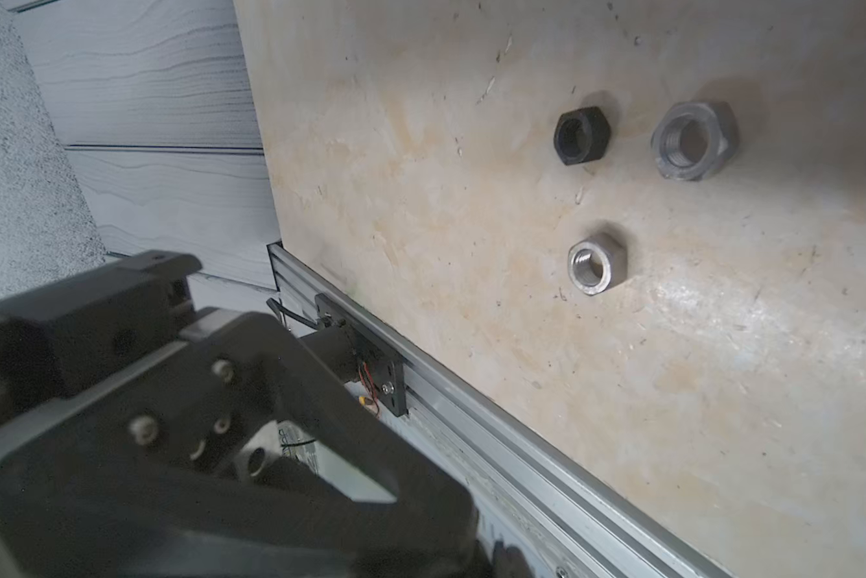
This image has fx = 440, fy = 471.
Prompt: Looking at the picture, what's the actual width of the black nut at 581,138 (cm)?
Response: That'd be about 2.4 centimetres.

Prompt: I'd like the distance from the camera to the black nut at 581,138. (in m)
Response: Roughly 0.192 metres from the viewpoint.

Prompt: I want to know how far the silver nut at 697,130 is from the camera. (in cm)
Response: 15.2 centimetres, roughly.

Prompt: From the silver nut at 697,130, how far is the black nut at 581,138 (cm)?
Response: Estimated: 5.1 centimetres.

